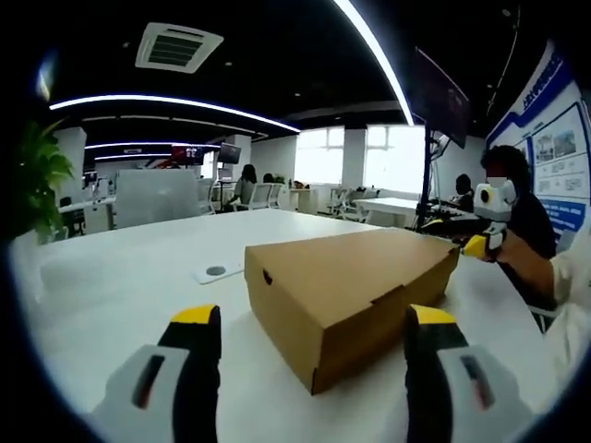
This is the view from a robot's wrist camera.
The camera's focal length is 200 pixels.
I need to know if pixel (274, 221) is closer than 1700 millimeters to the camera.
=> Yes.
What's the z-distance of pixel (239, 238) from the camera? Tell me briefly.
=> Measured from the camera, pixel (239, 238) is 546 millimeters away.
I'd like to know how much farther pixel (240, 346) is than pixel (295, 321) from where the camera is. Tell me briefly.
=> Relative to the camera, pixel (240, 346) is deeper than pixel (295, 321) by 46 millimeters.
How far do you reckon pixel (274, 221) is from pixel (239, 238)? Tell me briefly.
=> The 3D distance between pixel (274, 221) and pixel (239, 238) comes to 279 millimeters.
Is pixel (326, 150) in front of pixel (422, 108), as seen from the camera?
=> No.
